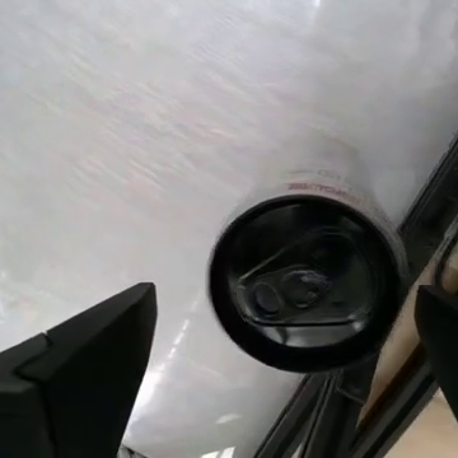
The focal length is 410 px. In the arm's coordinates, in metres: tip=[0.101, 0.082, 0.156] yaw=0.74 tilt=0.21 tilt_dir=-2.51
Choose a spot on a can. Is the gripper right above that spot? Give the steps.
Can: at (309, 261)
Going straight down, the gripper lands at: (292, 287)
Offset right in the image ~ 0.005 m
Offset up in the image ~ 0.008 m
Image right, in the arm's axes = (cos(yaw), sin(yaw)) = (cos(0.74), sin(0.74)) = (0.738, 0.674)
Image up, in the arm's axes = (-sin(yaw), cos(yaw)) = (-0.674, 0.738)
Move = offset right * image right + offset up * image up = 0.005 * (0.738, 0.674) + 0.008 * (-0.674, 0.738) = (-0.002, 0.009) m
Target = tip + move = (0.101, 0.082) + (-0.002, 0.009) = (0.099, 0.091) m
Length of the move = sqrt((-0.002)**2 + 0.009**2) = 0.009 m
Lined up (within 0.02 m)? 0.009 < 0.02, so yes
